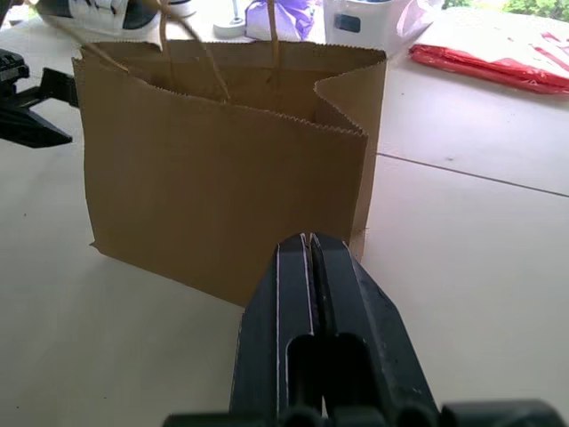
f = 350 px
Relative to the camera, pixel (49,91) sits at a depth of 292 mm.
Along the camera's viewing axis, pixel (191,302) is 241 mm out.
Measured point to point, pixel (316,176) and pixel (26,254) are 255 mm apart.
